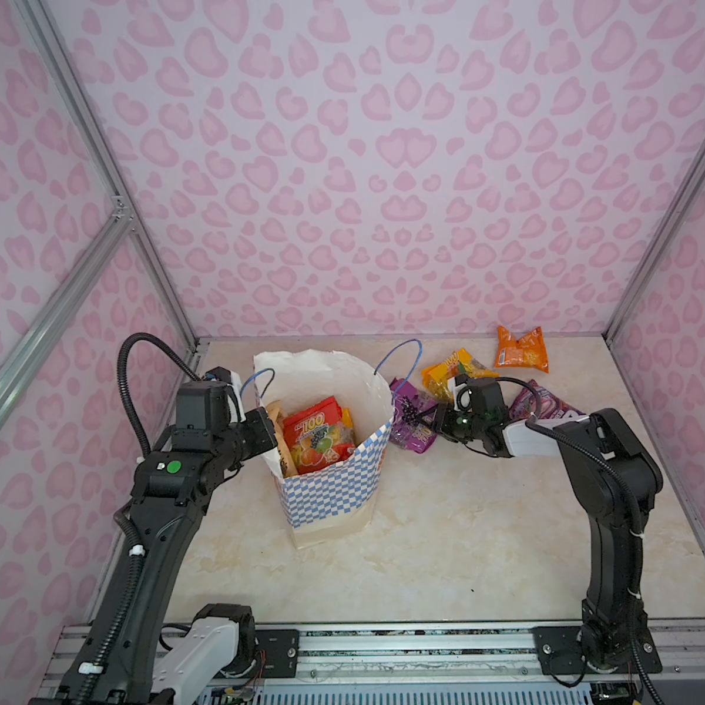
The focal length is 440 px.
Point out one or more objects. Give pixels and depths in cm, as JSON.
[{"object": "aluminium base rail", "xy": [342, 656], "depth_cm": 75.6}, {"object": "aluminium corner frame post", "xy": [73, 86], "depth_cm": 75.7}]
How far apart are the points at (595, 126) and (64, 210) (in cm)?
100.7
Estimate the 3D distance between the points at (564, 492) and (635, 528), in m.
0.36
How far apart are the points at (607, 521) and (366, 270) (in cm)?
77.1
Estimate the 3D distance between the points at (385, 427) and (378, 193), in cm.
52.5
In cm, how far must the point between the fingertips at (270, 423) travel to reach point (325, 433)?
12.9
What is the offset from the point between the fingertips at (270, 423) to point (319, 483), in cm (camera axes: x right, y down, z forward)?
9.0, 9.4, -4.0
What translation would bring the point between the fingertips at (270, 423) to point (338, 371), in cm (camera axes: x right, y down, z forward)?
10.7, -9.2, 11.5
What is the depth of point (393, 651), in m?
0.76
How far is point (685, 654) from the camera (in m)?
0.76
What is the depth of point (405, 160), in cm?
90.6
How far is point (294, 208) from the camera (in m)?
0.98
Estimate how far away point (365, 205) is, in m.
0.97
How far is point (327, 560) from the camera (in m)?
0.85
